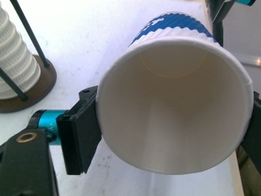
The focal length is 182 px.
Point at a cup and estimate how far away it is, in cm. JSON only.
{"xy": [173, 111], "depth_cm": 12.9}
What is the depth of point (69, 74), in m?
0.29
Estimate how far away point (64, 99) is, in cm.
26.1
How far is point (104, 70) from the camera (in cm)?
29.8
